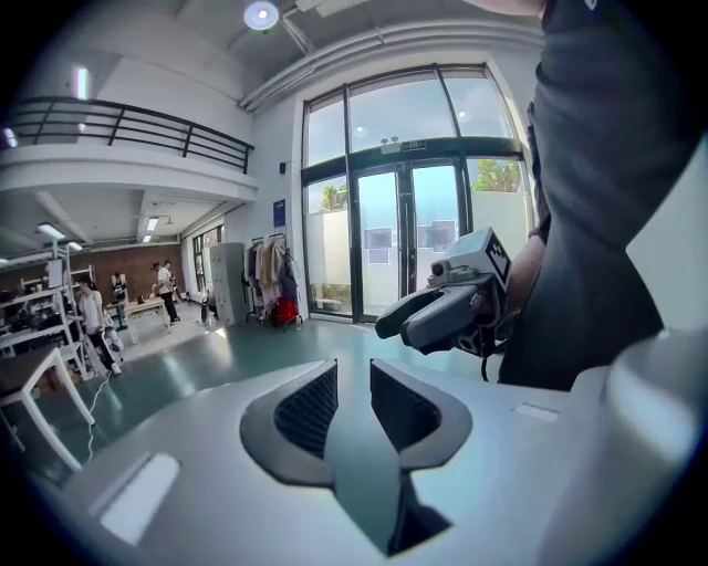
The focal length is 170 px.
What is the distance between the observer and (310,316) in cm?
299.2

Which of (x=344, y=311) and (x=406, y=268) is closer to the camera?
(x=406, y=268)

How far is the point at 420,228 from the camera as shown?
6.917 ft

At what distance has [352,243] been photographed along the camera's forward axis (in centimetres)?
246.9

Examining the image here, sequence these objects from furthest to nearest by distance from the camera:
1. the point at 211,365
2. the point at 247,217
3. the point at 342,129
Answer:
the point at 247,217 → the point at 342,129 → the point at 211,365

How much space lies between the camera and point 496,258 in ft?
0.541

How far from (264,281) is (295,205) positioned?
1.366 m

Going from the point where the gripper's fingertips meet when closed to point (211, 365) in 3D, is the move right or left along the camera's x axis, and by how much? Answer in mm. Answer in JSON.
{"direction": "left", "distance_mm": 1663}

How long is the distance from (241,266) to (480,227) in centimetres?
415.1

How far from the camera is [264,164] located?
8.449 feet

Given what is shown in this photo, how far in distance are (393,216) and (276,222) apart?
6.389ft

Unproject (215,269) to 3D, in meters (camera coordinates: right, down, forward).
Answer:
(-2.957, -0.220, 2.989)

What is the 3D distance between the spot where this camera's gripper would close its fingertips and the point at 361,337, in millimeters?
2236

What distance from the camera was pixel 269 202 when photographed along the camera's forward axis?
2657 millimetres

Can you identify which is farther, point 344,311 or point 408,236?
point 344,311

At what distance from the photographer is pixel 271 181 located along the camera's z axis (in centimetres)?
257.6

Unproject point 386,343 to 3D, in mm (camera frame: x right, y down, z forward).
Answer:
(435, 824, 2041)

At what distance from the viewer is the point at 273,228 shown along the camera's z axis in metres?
2.690

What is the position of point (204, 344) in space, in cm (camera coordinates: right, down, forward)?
(-221.5, 97.2, 190.2)

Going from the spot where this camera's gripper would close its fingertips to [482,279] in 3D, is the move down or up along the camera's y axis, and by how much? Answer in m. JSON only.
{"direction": "up", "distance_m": 0.054}

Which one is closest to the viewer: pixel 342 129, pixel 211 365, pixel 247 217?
pixel 211 365

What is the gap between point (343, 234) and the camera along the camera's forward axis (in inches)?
101.23

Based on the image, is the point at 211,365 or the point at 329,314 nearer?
the point at 211,365

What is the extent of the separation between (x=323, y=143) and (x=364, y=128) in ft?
2.479

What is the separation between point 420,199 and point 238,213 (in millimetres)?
3546

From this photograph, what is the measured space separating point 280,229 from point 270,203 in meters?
0.547

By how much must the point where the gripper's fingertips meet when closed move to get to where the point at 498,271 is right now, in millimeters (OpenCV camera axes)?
(166, -63, 52)
